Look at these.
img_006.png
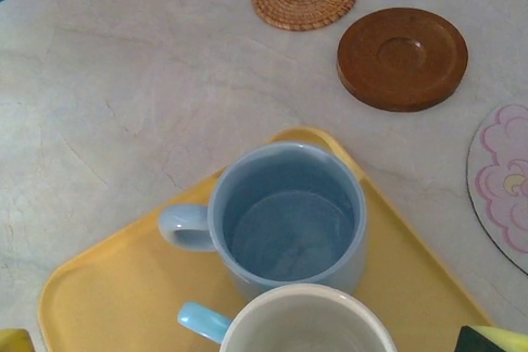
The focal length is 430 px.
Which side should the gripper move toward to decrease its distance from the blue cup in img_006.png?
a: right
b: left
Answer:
a: right
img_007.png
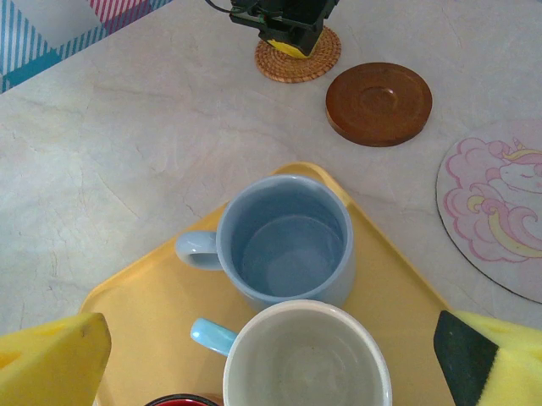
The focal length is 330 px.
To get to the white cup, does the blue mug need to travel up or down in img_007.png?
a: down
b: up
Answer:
a: down
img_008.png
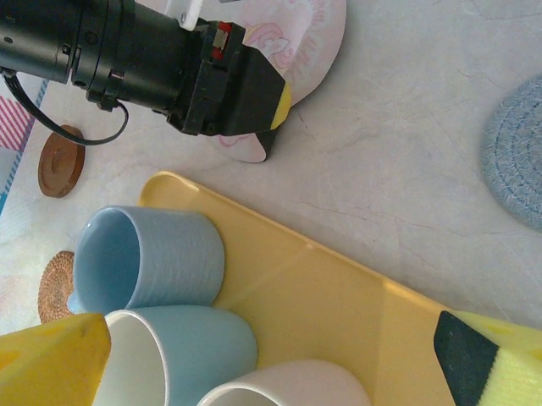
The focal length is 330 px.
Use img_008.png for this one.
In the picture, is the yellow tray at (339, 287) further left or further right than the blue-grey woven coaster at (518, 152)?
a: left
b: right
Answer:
a: left
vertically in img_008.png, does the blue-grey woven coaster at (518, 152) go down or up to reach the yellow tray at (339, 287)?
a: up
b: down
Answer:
b: down
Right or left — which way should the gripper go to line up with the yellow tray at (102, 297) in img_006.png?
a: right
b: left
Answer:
b: left
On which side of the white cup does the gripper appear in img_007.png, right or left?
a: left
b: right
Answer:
a: left
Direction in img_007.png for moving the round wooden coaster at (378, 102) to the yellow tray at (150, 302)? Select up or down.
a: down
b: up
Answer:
a: down
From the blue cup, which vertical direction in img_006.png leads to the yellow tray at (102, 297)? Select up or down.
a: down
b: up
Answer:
a: down
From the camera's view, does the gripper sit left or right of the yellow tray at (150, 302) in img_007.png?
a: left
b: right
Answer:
b: right
